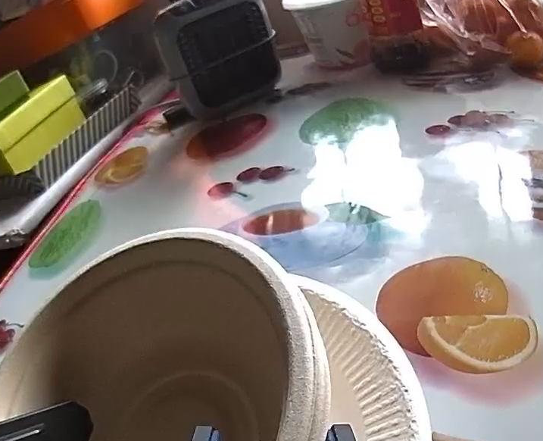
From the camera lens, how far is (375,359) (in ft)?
0.52

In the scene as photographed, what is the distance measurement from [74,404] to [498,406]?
0.16m

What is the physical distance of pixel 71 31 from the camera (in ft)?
2.09

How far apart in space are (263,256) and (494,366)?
11.3 centimetres

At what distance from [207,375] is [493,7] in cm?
43.4

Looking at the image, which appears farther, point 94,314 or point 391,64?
point 391,64

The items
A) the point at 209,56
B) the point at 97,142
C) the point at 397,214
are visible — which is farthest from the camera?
the point at 97,142

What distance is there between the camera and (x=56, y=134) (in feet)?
1.95

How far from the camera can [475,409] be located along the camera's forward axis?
16.0 centimetres

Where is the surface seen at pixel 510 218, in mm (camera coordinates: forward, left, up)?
(240, -134, 6)

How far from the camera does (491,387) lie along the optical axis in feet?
0.54

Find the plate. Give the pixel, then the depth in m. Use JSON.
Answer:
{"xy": [375, 411], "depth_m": 0.147}

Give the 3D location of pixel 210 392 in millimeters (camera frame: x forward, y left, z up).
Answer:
(165, 23, -64)

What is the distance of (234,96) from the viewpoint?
1.588 ft

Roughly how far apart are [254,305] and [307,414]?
0.05m

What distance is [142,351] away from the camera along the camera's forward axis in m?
0.17

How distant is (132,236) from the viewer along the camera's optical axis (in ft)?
1.17

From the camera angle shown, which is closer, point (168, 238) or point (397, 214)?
point (168, 238)
